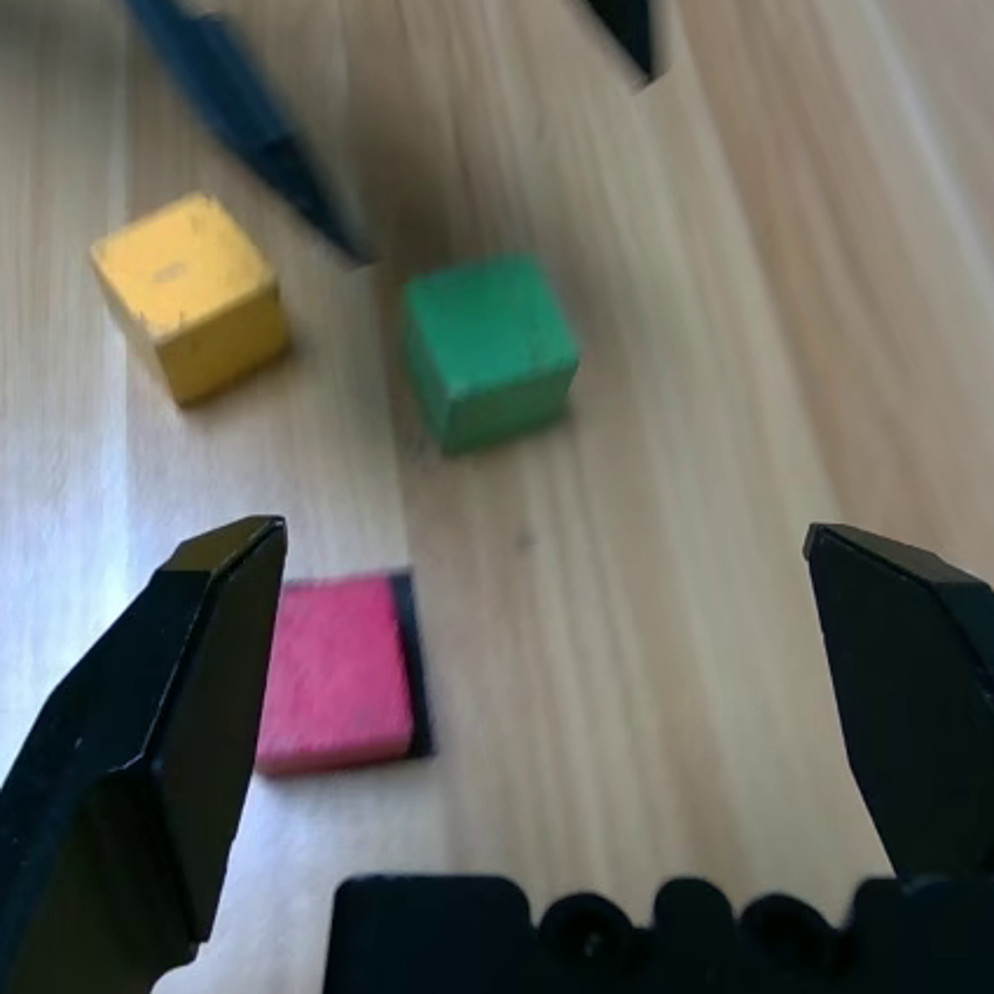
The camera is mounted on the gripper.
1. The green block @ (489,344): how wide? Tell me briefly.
Close to 4.9 cm.
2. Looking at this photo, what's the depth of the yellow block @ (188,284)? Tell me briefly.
I'd estimate 26.7 cm.
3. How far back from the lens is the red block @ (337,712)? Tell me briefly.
22.0 cm, roughly.
